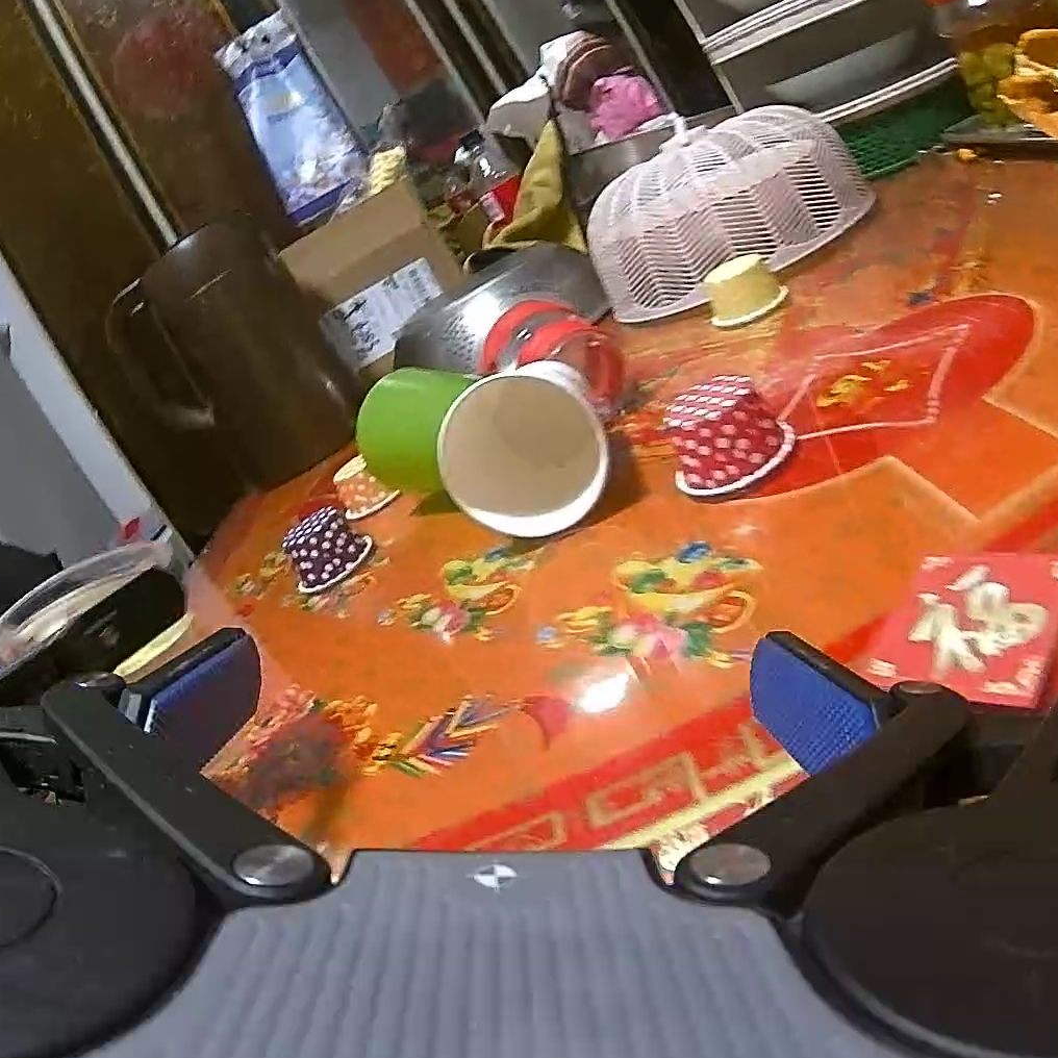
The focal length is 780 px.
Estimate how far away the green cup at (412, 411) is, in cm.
44.8
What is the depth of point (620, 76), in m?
0.768
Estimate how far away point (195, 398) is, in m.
0.762
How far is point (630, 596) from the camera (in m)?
0.269
